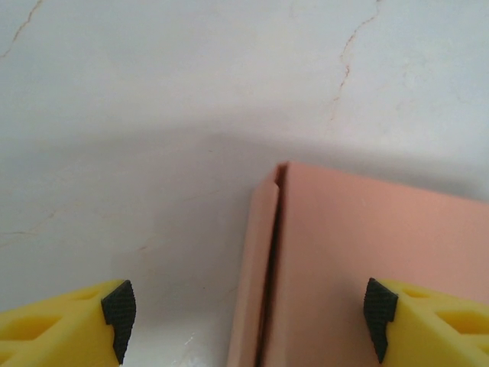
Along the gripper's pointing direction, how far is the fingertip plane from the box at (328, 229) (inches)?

0.8 in.

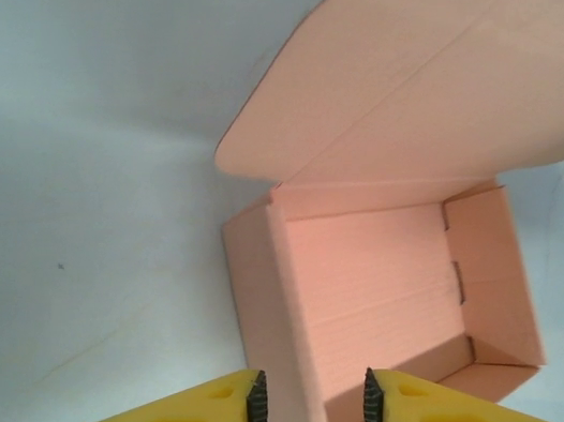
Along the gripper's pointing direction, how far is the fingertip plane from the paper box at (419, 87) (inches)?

1.5 in.

